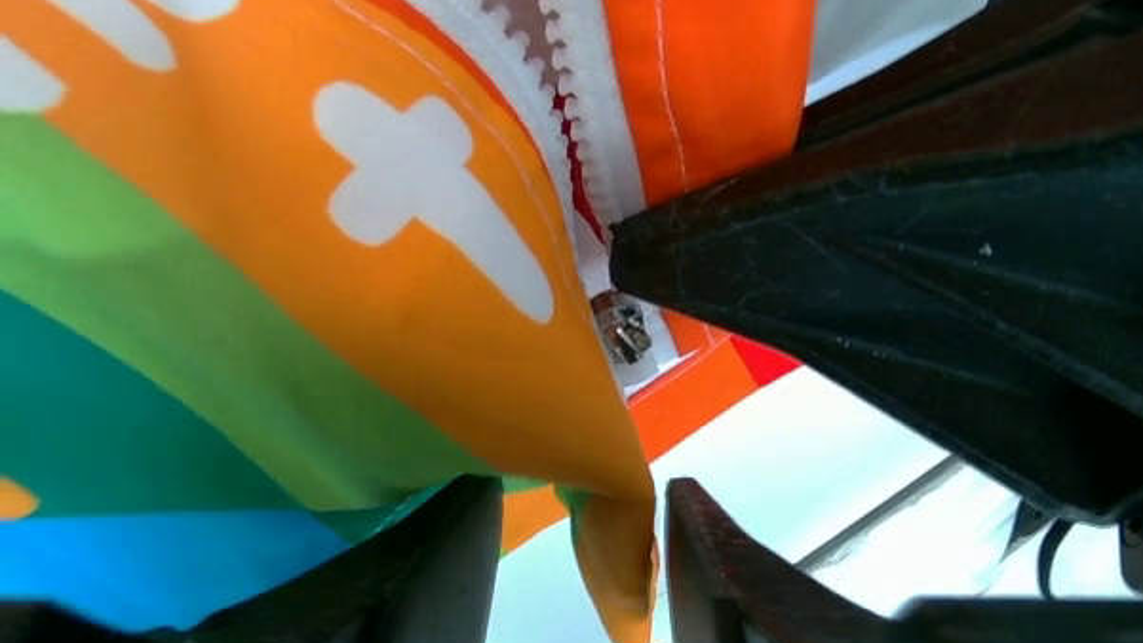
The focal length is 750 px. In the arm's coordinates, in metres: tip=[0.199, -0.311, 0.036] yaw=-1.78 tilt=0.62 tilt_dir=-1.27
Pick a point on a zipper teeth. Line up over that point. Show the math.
Zipper teeth: pixel (567, 6)
Going straight down, the gripper lands at: (578, 486)
Error right in the image ~ -0.005 m
Error up in the image ~ 0.087 m
Image right, in the arm's axes = (cos(yaw), sin(yaw)) = (cos(-1.78), sin(-1.78)) = (-0.208, -0.978)
Image up, in the arm's axes = (-sin(yaw), cos(yaw)) = (0.978, -0.208)
Move = error right * image right + error up * image up = -0.005 * (-0.208, -0.978) + 0.087 * (0.978, -0.208) = (0.086, -0.013) m
Goal = tip + move = (0.199, -0.311) + (0.086, -0.013) = (0.285, -0.324) m
Distance to move = sqrt(0.086**2 + (-0.013)**2) = 0.087 m
Lined up to begin with (within 0.02 m)? 0.087 >= 0.02, so no
